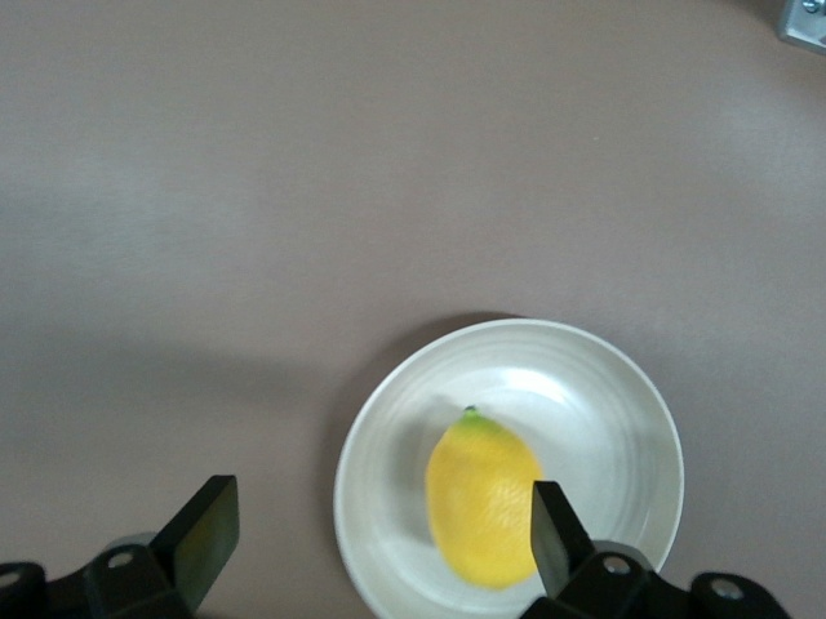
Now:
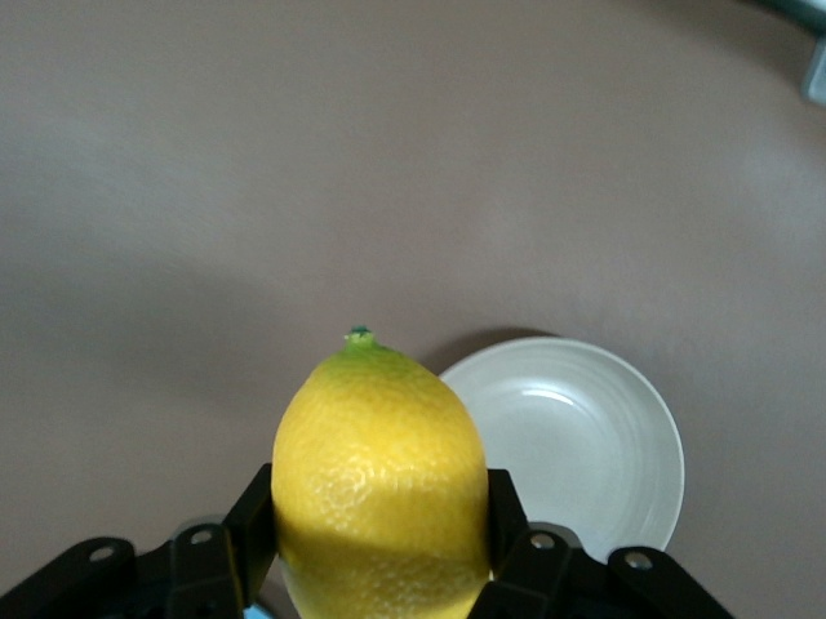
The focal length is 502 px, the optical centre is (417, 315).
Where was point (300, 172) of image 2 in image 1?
[225, 155]
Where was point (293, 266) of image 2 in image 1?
[226, 261]
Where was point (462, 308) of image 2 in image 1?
[420, 295]
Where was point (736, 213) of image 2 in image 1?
[718, 169]
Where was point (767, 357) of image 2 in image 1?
[767, 327]
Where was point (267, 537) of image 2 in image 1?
on the gripper
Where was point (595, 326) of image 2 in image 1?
[571, 306]
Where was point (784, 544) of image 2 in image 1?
[805, 537]
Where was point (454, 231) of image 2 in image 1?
[404, 210]
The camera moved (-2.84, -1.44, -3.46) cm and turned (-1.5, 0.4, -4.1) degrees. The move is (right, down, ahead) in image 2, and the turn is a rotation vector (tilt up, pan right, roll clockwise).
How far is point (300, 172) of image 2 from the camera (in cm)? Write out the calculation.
Match in image 1: (225, 155)
Lens distortion: small
Corrected for the turn = (225, 155) rotated by (1.5, -0.4, 4.1) degrees = (232, 126)
Disparity in x = 232 − 300 = -68 px
Pixels from centre = 232 − 417 = -185 px
Depth = (focal length × move right − pixels from centre × move ahead) / disparity = (502 × (-2.84) − (-185) × (-3.46)) / (-68) = (-1425.68 − 640.1) / (-68) = -2065.78 / (-68) = 30.4 cm
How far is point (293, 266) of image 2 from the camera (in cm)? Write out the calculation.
Match in image 1: (226, 261)
Lens distortion: small
Corrected for the turn = (226, 261) rotated by (1.5, -0.4, 4.1) degrees = (226, 234)
Disparity in x = 226 − 293 = -67 px
Pixels from centre = 226 − 417 = -191 px
Depth = (focal length × move right − pixels from centre × move ahead) / disparity = (502 × (-2.84) − (-191) × (-3.46)) / (-67) = (-1425.68 − 660.86) / (-67) = -2086.54 / (-67) = 31.1 cm
